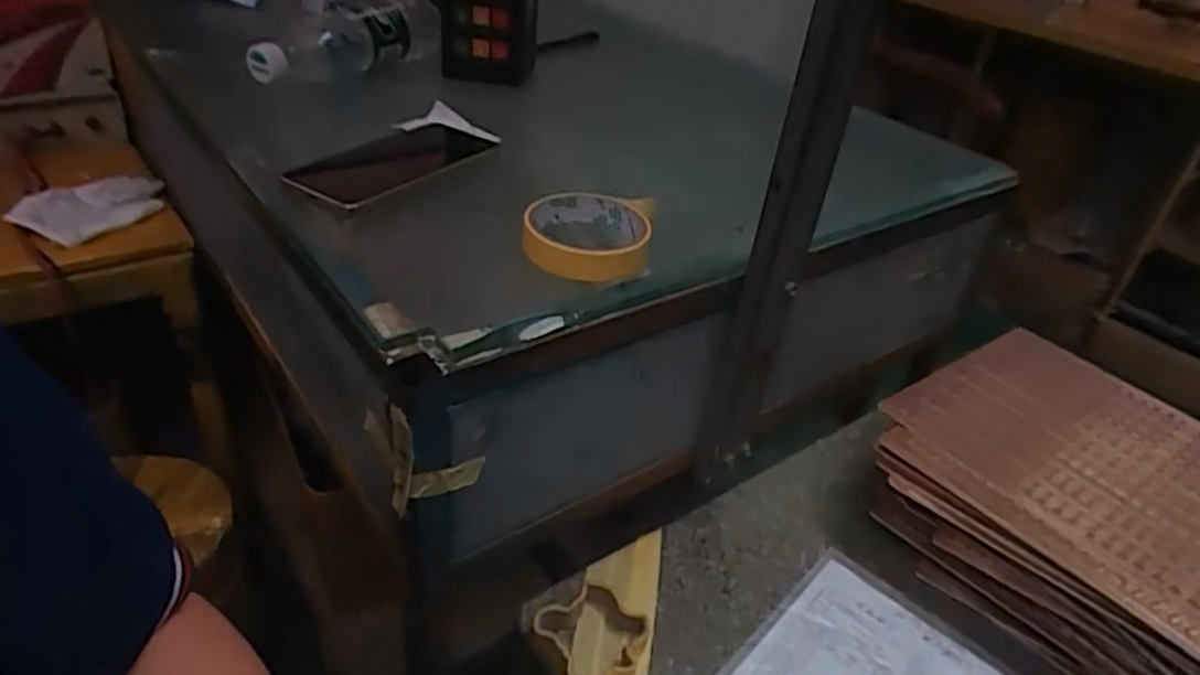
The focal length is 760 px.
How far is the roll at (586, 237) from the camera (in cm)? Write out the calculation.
Edges: (521, 237), (651, 237)
Real span ≈ 8.8 cm
Apparent span = 651 − 521 = 130 px
Distance from the camera = focal length × real span / apparent span = 760 × 8.8 / 130 = 51.4 cm
